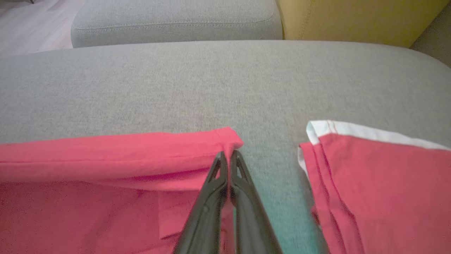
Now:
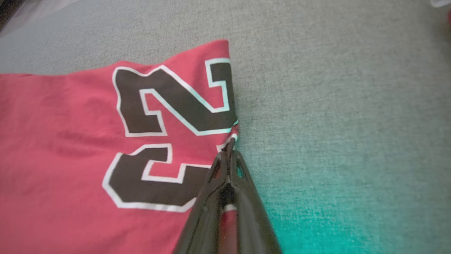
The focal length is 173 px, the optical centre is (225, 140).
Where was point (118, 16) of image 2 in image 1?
[69, 98]
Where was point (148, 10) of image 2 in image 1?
[98, 101]
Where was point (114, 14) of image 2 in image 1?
[67, 94]
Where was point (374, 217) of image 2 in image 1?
out of view
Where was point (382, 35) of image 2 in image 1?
[264, 177]
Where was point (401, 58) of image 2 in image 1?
[273, 201]
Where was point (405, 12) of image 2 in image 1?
[286, 158]
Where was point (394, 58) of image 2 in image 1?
[268, 199]
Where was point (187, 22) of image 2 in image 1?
[127, 127]
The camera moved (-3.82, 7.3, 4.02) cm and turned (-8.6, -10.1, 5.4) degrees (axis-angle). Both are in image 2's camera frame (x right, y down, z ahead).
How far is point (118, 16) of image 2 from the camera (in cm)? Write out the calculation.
Match in image 1: (69, 98)
Lens distortion: small
Without the rotation = (69, 98) rotated by (8.6, 10.1, -5.4) degrees = (109, 89)
Shift in y = 89 − 16 = 73 px
Pixels from centre = 89 − 140 = -51 px
Depth = (focal length × move down − pixels from centre × move ahead) ÷ shift = (173 × 7.3 − (-51) × 4.02) ÷ 73 = (1262.9 − (-205.02)) ÷ 73 = 1467.92 ÷ 73 = 20.1 cm
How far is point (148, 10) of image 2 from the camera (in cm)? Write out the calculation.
Match in image 1: (98, 101)
Lens distortion: small
Without the rotation = (98, 101) rotated by (8.6, 10.1, -5.4) degrees = (132, 89)
Shift in y = 89 − 10 = 79 px
Pixels from centre = 89 − 140 = -51 px
Depth = (focal length × move down − pixels from centre × move ahead) ÷ shift = (173 × 7.3 − (-51) × 4.02) ÷ 79 = (1262.9 − (-205.02)) ÷ 79 = 1467.92 ÷ 79 = 18.6 cm
